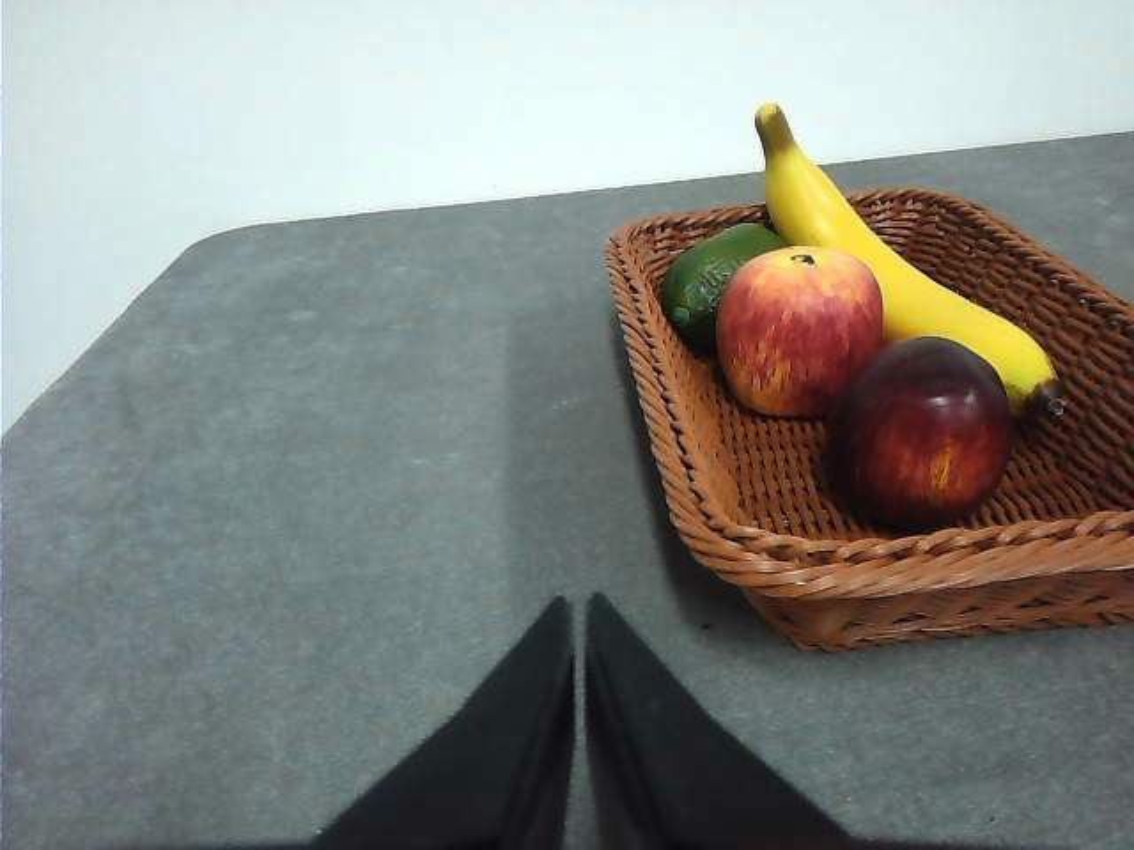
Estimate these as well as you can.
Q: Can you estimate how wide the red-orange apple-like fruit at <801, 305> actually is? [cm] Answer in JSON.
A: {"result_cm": 6.6}
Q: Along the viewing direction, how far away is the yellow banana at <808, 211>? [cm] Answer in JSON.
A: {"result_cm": 39.9}
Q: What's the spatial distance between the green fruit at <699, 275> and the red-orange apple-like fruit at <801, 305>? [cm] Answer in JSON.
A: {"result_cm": 8.0}
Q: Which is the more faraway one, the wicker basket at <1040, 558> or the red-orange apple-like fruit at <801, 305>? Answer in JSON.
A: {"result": "red-orange apple-like fruit"}
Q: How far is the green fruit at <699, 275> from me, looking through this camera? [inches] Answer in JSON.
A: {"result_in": 15.4}
